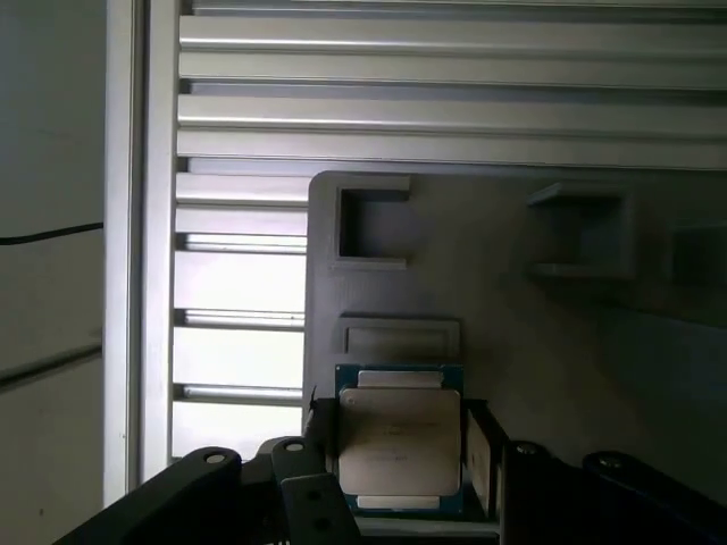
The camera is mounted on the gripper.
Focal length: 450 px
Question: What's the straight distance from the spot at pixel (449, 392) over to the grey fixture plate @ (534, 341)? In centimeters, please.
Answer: 8.6

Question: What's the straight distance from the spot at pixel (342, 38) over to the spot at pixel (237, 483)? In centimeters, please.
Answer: 21.0

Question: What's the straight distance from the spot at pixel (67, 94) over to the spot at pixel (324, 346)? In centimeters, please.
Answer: 119.0

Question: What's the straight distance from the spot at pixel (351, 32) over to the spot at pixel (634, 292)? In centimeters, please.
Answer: 19.2

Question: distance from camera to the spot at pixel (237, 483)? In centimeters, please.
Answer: 10.1

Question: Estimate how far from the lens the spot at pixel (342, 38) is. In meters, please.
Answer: 0.226

